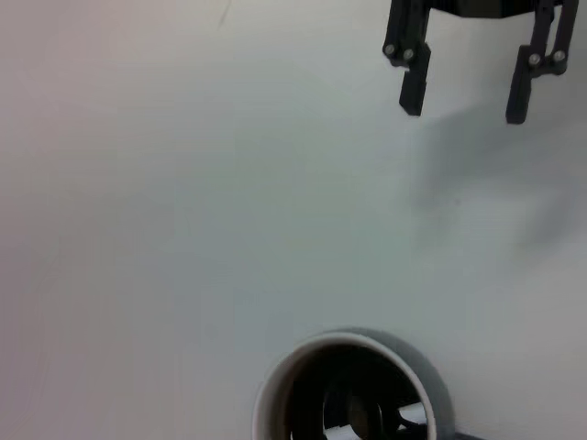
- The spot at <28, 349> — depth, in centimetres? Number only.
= 39.4
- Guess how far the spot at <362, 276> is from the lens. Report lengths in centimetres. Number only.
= 33.9
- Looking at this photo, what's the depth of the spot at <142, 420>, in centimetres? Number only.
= 35.6
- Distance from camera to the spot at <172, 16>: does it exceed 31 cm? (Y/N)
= Y
